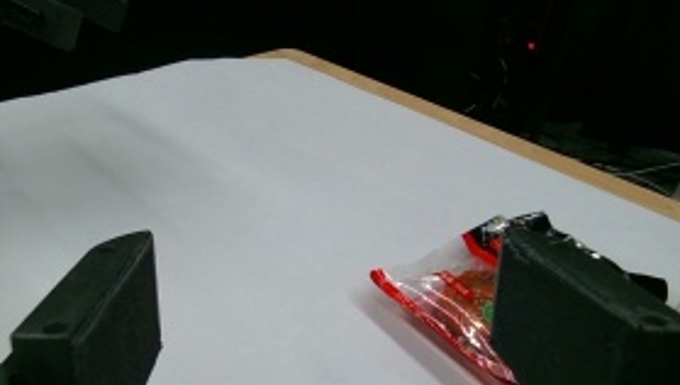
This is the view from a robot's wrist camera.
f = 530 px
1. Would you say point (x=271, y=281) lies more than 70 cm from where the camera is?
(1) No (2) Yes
1
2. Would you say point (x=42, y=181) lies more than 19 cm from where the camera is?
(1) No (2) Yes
2
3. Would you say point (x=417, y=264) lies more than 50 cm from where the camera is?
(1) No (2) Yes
1
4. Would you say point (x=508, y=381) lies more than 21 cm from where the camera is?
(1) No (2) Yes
2
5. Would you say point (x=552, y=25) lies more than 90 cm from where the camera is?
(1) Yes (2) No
1
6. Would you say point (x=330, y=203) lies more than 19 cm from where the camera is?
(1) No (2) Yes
2
